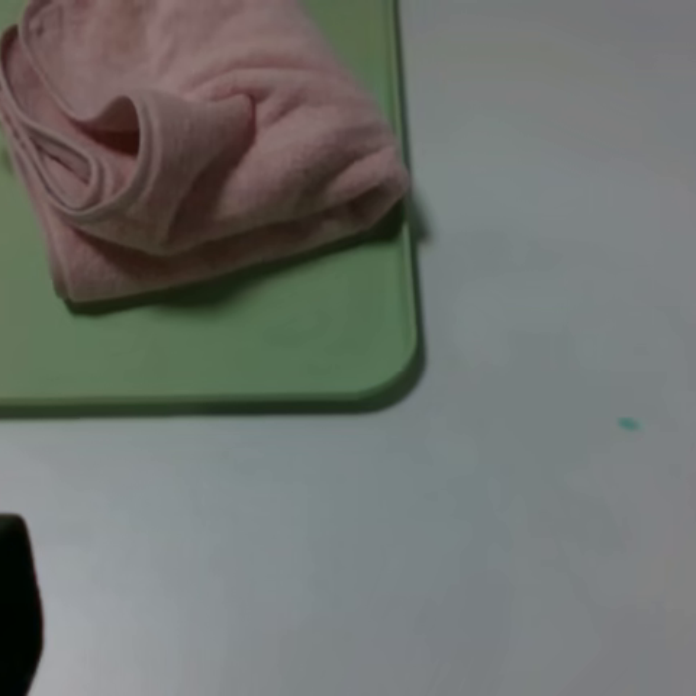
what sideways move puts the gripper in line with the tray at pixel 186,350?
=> Left: 0.089 metres.
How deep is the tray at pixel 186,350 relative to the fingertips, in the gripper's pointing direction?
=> 0.295 metres.
